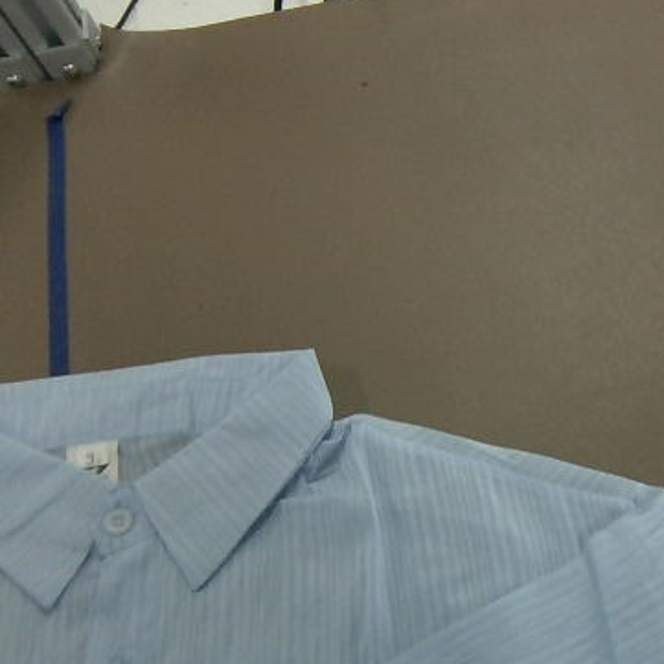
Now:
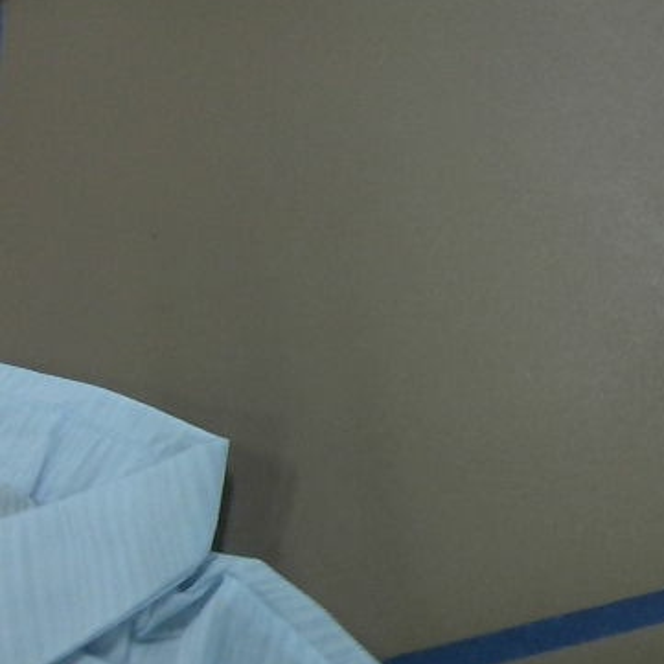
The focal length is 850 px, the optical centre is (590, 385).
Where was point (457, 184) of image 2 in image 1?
[422, 265]
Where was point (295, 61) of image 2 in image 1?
[296, 170]
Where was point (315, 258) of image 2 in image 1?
[321, 321]
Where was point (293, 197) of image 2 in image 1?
[302, 276]
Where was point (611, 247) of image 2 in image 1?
[534, 311]
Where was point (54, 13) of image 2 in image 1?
[104, 130]
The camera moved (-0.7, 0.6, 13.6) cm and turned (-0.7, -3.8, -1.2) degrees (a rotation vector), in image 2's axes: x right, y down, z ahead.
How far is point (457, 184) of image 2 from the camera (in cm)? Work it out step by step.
Same point in image 1: (422, 265)
Lens distortion: small
Corrected for the turn = (422, 265) rotated by (0.7, 3.8, 1.2) degrees = (482, 253)
Shift in y = 253 - 184 = 69 px
Pixels from centre = 253 - 385 = -132 px
Depth = (focal length * move down - pixels from centre * move ahead) / shift = (850 * 0.6 - (-132) * 13.6) / 69 = (510 - (-1795.2)) / 69 = 2305.2 / 69 = 33.4 cm
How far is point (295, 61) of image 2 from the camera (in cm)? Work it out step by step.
Same point in image 1: (296, 170)
Lens distortion: small
Corrected for the turn = (296, 170) rotated by (0.7, 3.8, 1.2) degrees = (362, 158)
Shift in y = 158 - 61 = 97 px
Pixels from centre = 158 - 385 = -227 px
Depth = (focal length * move down - pixels from centre * move ahead) / shift = (850 * 0.6 - (-227) * 13.6) / 97 = (510 - (-3087.2)) / 97 = 3597.2 / 97 = 37.1 cm
